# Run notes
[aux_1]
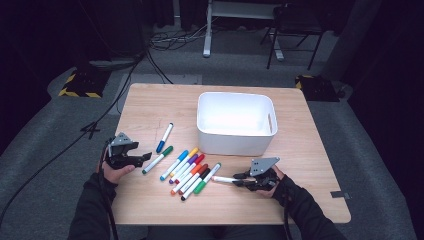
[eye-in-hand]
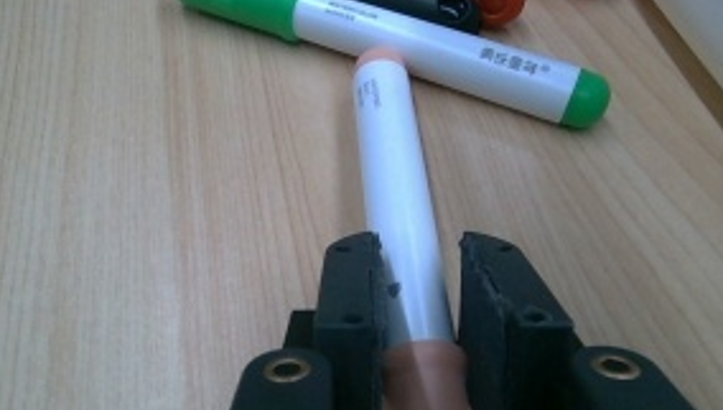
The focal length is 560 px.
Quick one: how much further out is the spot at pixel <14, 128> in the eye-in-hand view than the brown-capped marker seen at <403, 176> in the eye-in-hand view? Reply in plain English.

4.4 cm more distance.

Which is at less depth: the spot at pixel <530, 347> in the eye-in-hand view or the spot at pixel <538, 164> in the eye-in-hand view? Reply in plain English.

The nearer one is the spot at pixel <530, 347> in the eye-in-hand view.

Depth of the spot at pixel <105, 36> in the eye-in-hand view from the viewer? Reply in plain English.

Estimated at 17.4 cm.

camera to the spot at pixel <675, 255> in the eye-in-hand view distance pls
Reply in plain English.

That's 12.7 cm.

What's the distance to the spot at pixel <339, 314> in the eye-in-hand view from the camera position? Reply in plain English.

I'd estimate 7.3 cm.

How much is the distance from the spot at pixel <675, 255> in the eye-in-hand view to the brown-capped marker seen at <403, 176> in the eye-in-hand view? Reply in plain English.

They're about 7.1 cm apart.

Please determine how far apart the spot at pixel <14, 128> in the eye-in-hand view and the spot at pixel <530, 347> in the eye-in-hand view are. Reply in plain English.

About 14.6 cm apart.

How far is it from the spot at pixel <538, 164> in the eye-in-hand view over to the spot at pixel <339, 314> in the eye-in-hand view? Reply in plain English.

Estimated: 8.9 cm.

